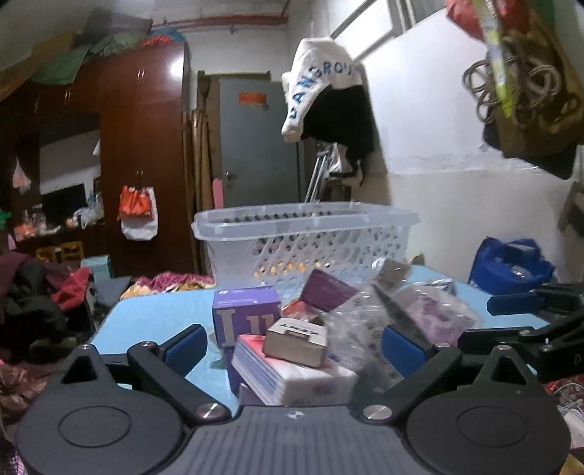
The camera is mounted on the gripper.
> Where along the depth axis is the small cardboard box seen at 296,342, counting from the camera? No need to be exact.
~6 inches.
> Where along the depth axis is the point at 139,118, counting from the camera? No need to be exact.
~81 inches.
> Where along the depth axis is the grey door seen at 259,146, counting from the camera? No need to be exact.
~107 inches.
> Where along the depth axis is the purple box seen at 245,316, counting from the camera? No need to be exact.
~8 inches.
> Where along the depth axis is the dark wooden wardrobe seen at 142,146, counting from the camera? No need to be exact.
~83 inches.
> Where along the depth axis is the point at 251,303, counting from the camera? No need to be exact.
~8 inches.
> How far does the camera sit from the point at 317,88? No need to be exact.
~47 inches.
